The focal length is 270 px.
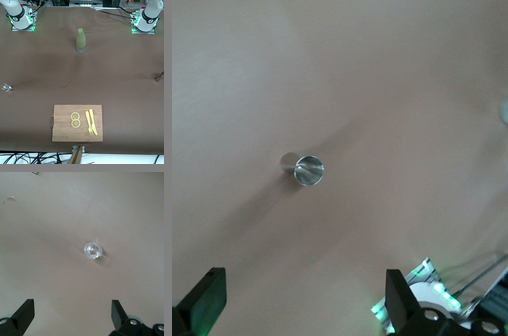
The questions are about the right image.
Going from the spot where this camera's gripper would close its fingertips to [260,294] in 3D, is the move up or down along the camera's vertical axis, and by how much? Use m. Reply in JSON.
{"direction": "down", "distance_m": 0.188}

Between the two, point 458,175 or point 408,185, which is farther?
point 458,175

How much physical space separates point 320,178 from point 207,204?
0.698ft

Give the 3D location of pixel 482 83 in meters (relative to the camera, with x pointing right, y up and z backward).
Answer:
(0.365, 0.215, -0.712)

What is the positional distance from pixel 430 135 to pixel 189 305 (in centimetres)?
63.2

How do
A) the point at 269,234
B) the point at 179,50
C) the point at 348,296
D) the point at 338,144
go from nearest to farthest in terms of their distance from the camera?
the point at 179,50, the point at 269,234, the point at 338,144, the point at 348,296

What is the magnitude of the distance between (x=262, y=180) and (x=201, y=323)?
0.399 meters

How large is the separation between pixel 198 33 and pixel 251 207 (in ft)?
1.018

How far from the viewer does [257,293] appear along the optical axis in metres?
0.524

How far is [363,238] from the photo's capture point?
2.018 ft

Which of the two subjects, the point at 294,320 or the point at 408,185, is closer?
the point at 294,320

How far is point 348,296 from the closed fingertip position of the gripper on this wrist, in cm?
50.9

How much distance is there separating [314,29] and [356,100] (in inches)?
6.17

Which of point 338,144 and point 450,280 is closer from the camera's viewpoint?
point 338,144

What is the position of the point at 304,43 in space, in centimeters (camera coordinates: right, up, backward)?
(-6.7, 23.4, -50.9)

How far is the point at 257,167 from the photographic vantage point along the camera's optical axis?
497mm

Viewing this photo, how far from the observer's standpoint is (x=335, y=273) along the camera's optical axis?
1.947 ft

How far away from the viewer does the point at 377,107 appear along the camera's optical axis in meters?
0.591

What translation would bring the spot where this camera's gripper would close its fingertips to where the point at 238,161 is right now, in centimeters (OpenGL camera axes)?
(-16.5, 7.5, -31.9)

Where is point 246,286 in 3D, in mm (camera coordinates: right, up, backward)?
(-182, -230, -512)

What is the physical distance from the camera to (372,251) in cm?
62.9

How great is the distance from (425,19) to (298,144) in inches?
15.88

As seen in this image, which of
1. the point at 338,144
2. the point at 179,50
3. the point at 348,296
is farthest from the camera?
the point at 348,296

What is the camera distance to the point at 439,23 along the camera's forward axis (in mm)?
632

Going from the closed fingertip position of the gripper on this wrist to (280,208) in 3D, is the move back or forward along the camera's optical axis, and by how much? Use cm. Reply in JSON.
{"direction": "forward", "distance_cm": 36.2}

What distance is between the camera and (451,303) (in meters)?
0.664

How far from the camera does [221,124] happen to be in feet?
1.519
